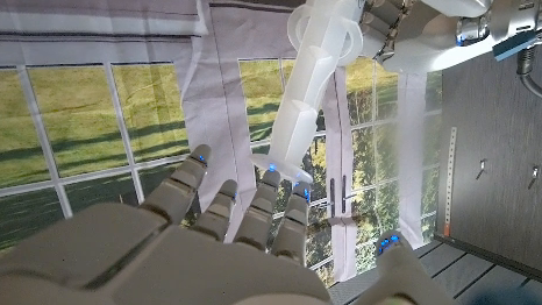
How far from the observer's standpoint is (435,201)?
1069 millimetres

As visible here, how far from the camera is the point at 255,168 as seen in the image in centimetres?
69.7

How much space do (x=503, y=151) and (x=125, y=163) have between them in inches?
85.88

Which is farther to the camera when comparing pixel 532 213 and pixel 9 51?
pixel 532 213

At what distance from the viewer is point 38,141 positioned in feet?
1.69

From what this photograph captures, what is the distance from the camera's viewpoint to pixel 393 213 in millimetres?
945

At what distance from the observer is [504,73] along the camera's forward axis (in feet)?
5.33

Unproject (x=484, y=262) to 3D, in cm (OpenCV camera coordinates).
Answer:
(161.5, 76.6, 180.4)

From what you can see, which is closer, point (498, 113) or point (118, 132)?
point (118, 132)

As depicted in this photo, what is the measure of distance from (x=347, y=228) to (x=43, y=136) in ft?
2.61

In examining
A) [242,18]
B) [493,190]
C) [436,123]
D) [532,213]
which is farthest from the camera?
[493,190]

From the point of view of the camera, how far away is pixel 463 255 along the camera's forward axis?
192.2 centimetres

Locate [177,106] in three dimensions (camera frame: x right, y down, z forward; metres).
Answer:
(-0.209, -0.093, 0.616)

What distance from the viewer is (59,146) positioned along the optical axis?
0.53 metres

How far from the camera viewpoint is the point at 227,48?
0.66 m

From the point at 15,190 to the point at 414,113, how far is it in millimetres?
1116

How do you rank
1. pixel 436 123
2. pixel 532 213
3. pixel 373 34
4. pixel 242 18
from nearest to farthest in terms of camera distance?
pixel 373 34 → pixel 242 18 → pixel 436 123 → pixel 532 213

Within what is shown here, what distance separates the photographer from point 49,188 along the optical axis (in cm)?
52.3

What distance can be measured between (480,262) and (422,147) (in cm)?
151.3

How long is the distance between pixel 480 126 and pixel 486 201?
51.9 centimetres

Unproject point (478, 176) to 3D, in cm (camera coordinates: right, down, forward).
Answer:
(155.5, 16.6, 184.9)

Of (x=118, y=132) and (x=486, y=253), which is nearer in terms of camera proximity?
(x=118, y=132)

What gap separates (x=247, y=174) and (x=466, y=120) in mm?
1940
